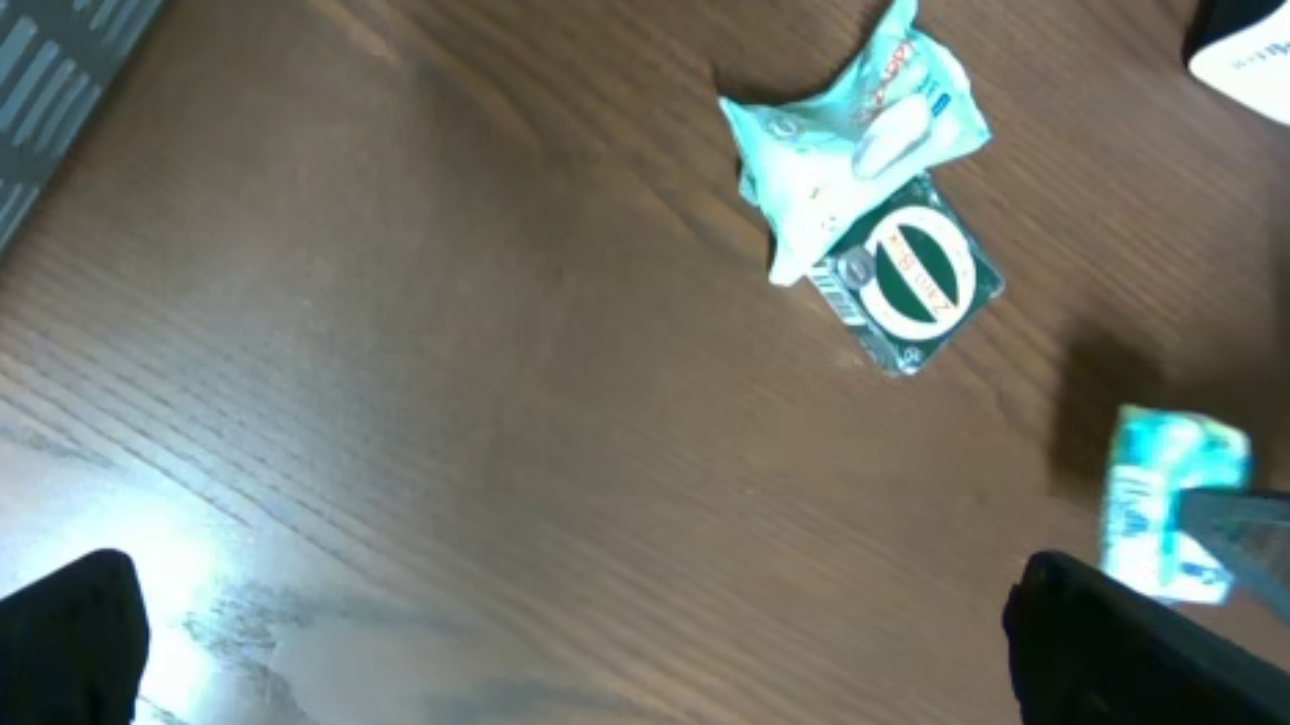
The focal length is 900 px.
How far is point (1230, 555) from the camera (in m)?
0.344
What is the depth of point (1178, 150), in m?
0.439
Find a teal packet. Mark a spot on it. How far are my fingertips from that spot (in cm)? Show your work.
Where the fingertips would meet: at (561, 606), depth ~ 9.5 cm
Teal packet: at (833, 147), depth ~ 35.1 cm
Forward = object depth - fingertip depth = 35.1 - 9.5 = 25.6 cm
Right of the fingertips ~ 10.4 cm
Down from the fingertips ~ -8.9 cm
Straight-line distance = sqrt(forward**2 + right**2 + down**2) = sqrt(25.6**2 + 10.4**2 + (-8.9)**2) = 29.0 cm
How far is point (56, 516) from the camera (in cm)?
32.0
